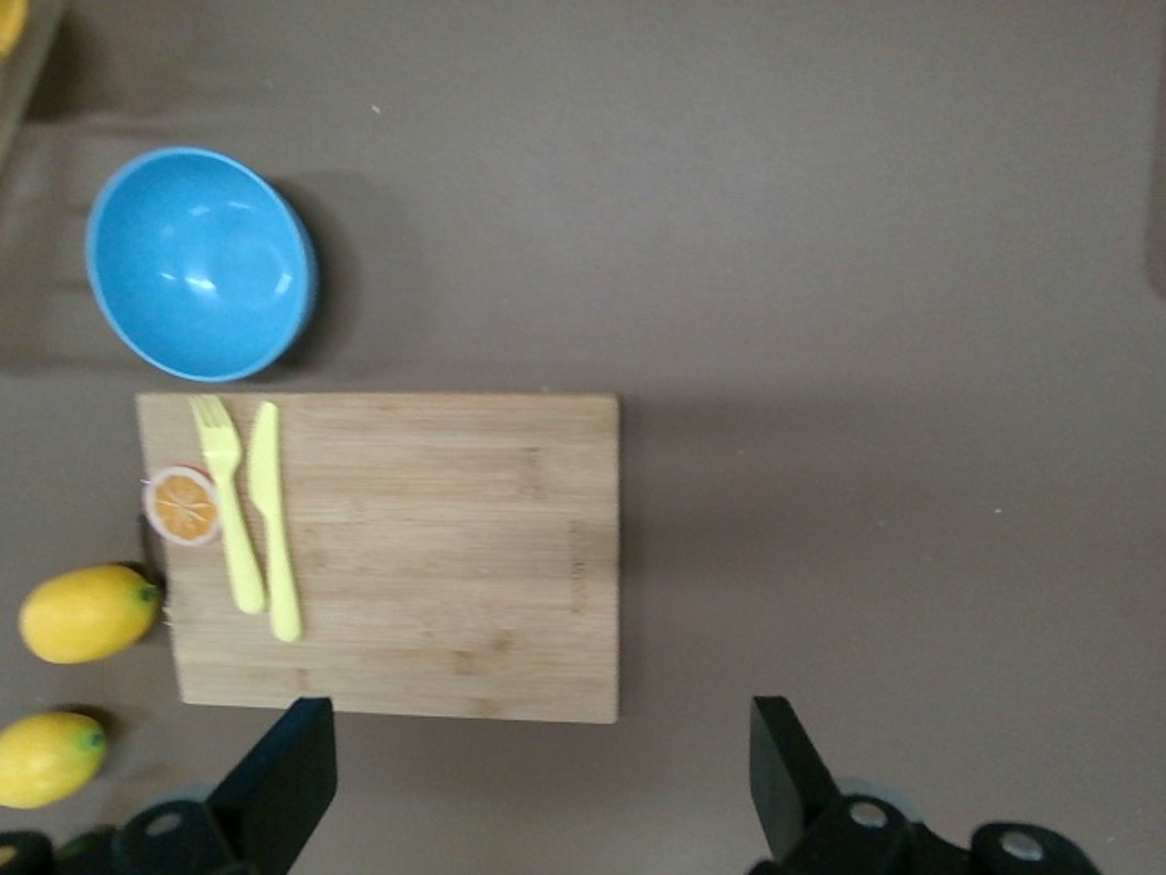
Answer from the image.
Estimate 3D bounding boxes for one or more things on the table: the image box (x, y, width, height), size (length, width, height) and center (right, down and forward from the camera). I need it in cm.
1. blue bowl: [87, 148, 230, 233], [13.5, 12.8, 5.6], [-23.0, -10.4, 44.5] cm
2. yellow lemon: [20, 565, 140, 99], [7.6, 6.0, 5.5], [-34.2, 12.0, 50.1] cm

